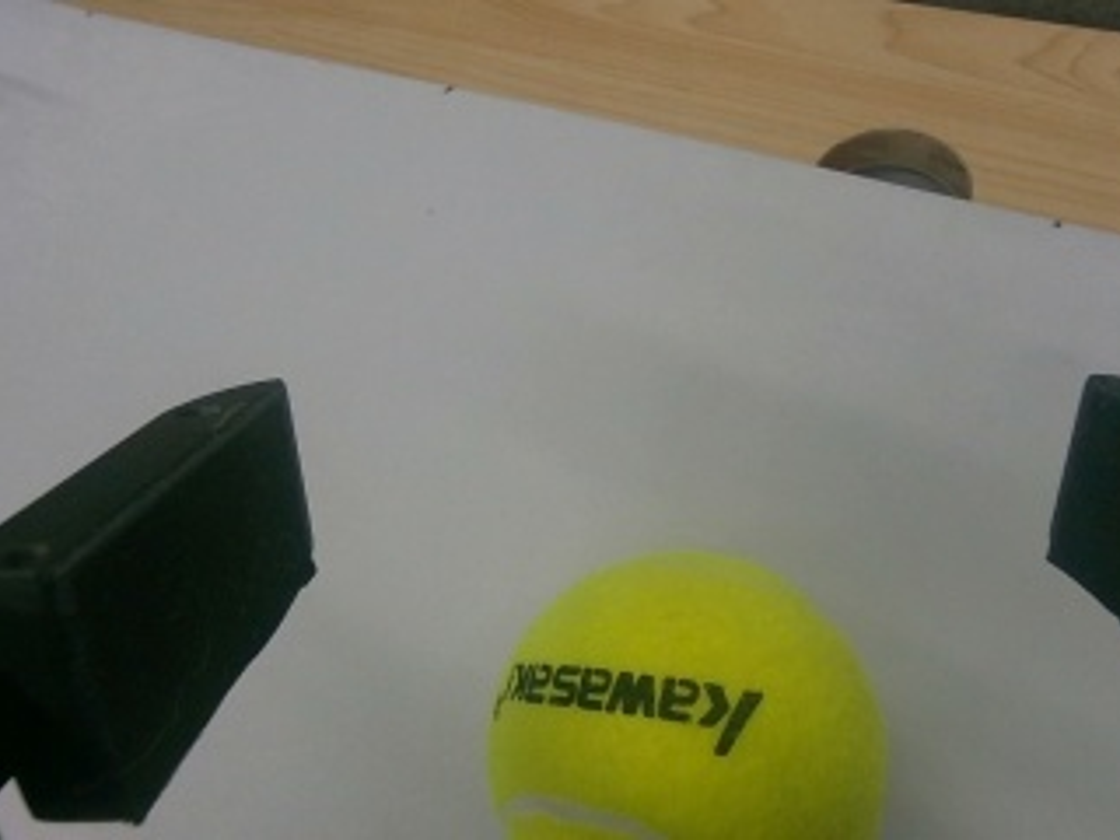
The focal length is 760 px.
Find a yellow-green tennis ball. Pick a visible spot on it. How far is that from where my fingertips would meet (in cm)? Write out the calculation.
Where the fingertips would meet: pixel (685, 463), depth ≈ 11.2 cm
Yellow-green tennis ball: pixel (691, 729), depth ≈ 10.4 cm
Ahead = object depth - fingertip depth = 10.4 - 11.2 = -0.8 cm
Right of the fingertips ≈ 0.0 cm
Down from the fingertips ≈ 3.6 cm
Distance = √(ahead² + right² + down²) = √((-0.8)² + 0.0² + 3.6²) = 3.7 cm
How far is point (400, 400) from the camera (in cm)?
21.6
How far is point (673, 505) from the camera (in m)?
0.188
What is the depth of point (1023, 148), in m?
0.240
